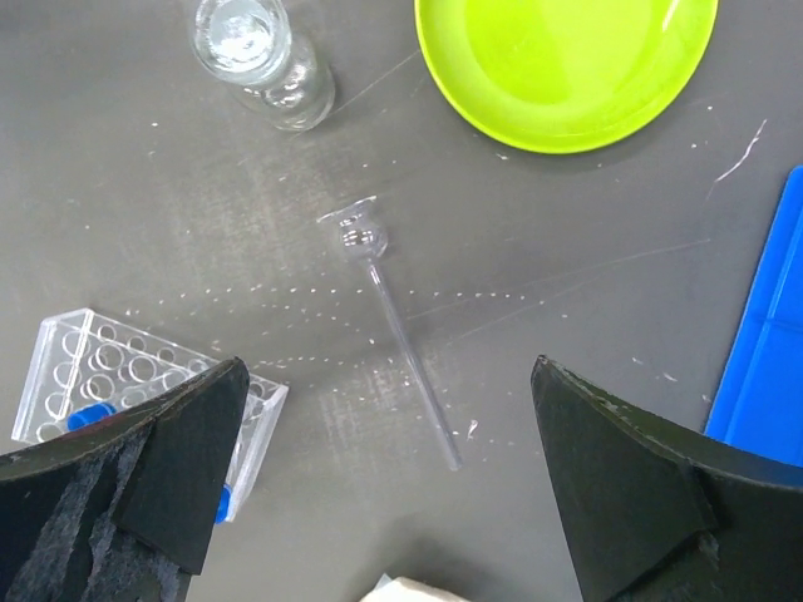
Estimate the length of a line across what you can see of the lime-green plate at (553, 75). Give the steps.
Real size ≈ 13.1 cm
Opposite edges: (434, 77), (690, 77)
Size in pixels = 690 - 434 = 256 px
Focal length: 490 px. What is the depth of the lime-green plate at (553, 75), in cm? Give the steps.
Distance from the camera = focal length * real size / size in pixels = 490 * 13.1 / 256 = 25.1 cm
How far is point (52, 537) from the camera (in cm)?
6.5
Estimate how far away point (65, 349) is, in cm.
26.7
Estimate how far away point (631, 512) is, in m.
0.089
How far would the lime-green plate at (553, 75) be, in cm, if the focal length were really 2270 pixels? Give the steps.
Distance from the camera = focal length * real size / size in pixels = 2270 * 13.1 / 256 = 116.2 cm
